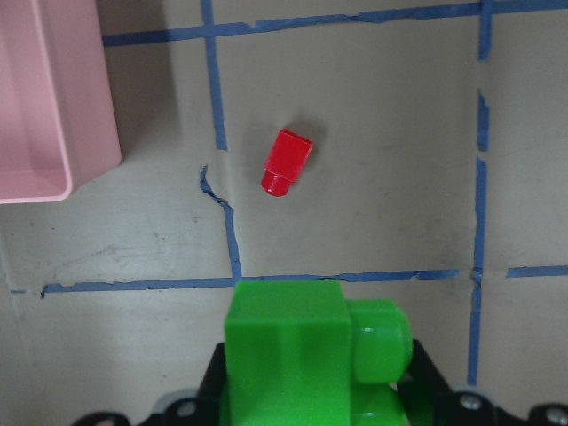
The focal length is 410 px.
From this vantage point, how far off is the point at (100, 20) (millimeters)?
365 mm.
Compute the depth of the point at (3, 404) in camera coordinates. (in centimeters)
48.3 cm.
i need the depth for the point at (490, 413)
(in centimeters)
10.4 cm.
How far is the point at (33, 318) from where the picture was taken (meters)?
0.450 m.
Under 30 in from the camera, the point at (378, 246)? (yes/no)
Yes.
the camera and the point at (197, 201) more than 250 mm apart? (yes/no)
Yes.
